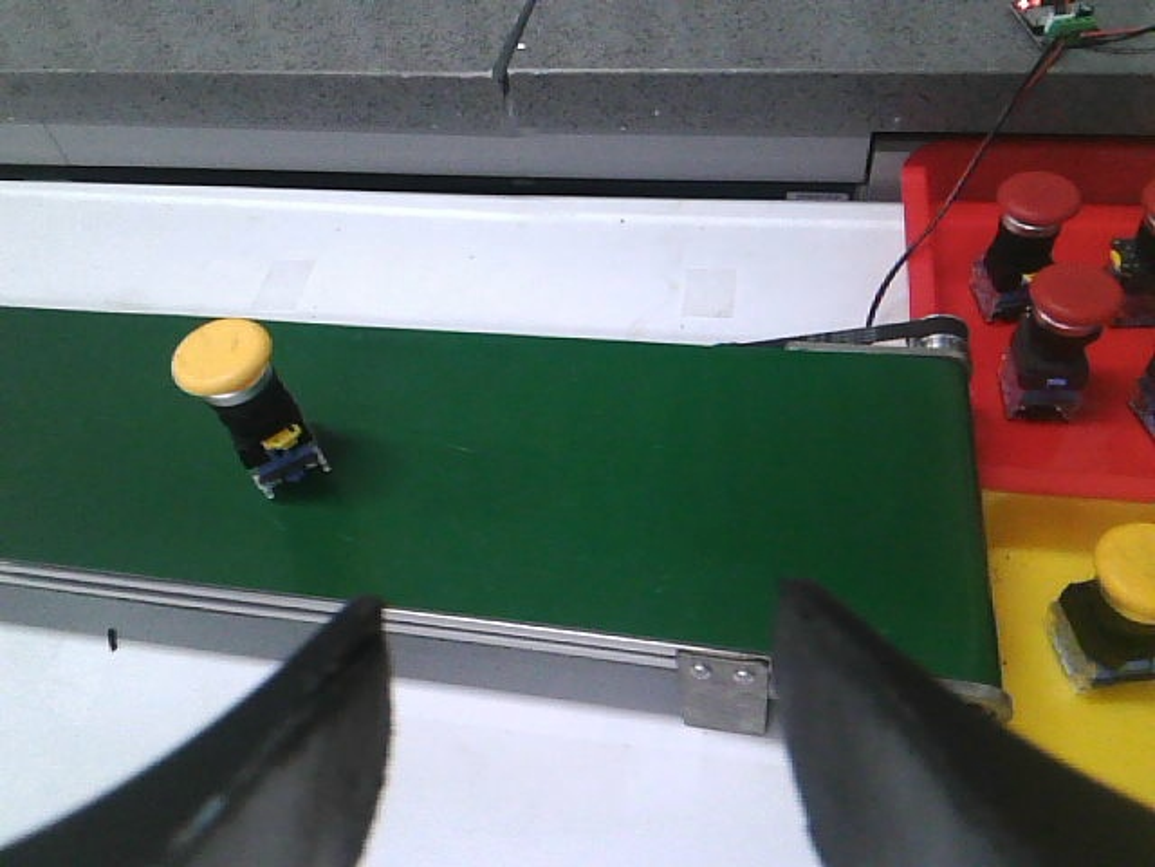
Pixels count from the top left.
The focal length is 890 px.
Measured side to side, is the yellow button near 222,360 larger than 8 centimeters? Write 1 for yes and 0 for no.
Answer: 0
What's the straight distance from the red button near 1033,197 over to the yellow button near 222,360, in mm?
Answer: Somewhere around 378 millimeters.
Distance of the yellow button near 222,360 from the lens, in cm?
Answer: I'd estimate 33.2 centimeters.
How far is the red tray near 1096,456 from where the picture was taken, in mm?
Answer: 428 millimeters or so.
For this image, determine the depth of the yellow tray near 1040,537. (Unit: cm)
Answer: It's roughly 39.8 centimeters from the lens.
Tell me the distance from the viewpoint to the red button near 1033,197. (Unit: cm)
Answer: 43.6 centimeters or so.
